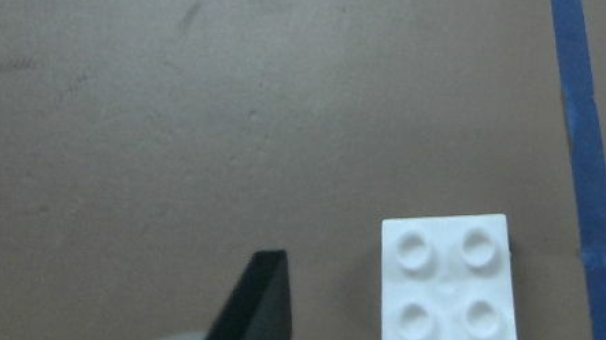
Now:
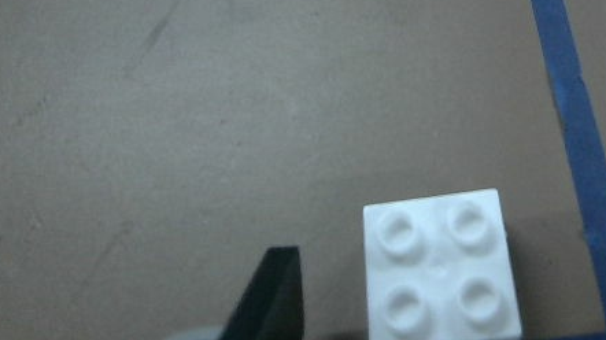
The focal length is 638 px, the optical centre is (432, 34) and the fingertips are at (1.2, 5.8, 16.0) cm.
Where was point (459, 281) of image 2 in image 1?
[465, 299]
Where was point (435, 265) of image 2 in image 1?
[444, 282]
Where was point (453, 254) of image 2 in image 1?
[461, 273]
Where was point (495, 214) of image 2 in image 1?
[502, 238]
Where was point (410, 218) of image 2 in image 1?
[424, 236]
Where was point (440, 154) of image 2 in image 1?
[454, 165]
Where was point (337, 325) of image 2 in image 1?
[352, 318]
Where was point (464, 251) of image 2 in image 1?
[471, 271]
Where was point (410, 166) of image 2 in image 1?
[425, 173]
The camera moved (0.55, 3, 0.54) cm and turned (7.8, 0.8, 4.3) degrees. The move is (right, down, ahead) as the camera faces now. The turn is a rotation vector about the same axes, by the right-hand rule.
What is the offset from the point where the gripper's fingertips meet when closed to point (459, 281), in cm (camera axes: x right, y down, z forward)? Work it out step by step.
Match in image 1: (465, 299)
Lens distortion: small
With the camera's turn undone = (465, 299) rotated by (-7.8, -0.8, -4.3) degrees = (483, 404)
Disparity in y = 404 − 281 = 123 px
Pixels from centre = 404 − 34 = 370 px
Depth = (focal length × move down − pixels from centre × move ahead) / disparity = (638 × 3 − 370 × 0.54) / 123 = (1914 − 199.8) / 123 = 1714.2 / 123 = 13.9 cm
Right of the camera = (x − centre x) × depth / focal length = (459 − 432) × 13.9 / 638 = 0.6 cm
Down from the camera = (y − centre y) × depth / focal length = (281 − 34) × 13.9 / 638 = 5.4 cm
From the fingertips = (right, down, depth) − fingertips = (0.6, 5.4, 13.9) − (1.2, 5.8, 16.0) = (-0.6, -0.4, -2.1) cm
Between the fingers? yes
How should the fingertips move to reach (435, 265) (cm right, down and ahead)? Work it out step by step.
Match in image 1: (444, 282)
Lens distortion: small
With the camera's turn undone = (444, 282) rotated by (-7.8, -0.8, -4.3) degrees = (459, 387)
Disparity in y = 387 − 265 = 122 px
Pixels from centre = 387 − 34 = 353 px
Depth = (focal length × move down − pixels from centre × move ahead) / disparity = (638 × 3 − 353 × 0.54) / 122 = (1914 − 190.62) / 122 = 1723.38 / 122 = 14.1 cm
Right of the camera = (x − centre x) × depth / focal length = (435 − 432) × 14.1 / 638 = 0.1 cm
Down from the camera = (y − centre y) × depth / focal length = (265 − 34) × 14.1 / 638 = 5.1 cm
From the fingertips = (right, down, depth) − fingertips = (0.1, 5.1, 14.1) − (1.2, 5.8, 16.0) = (-1.1, -0.7, -1.9) cm
Between the fingers? yes
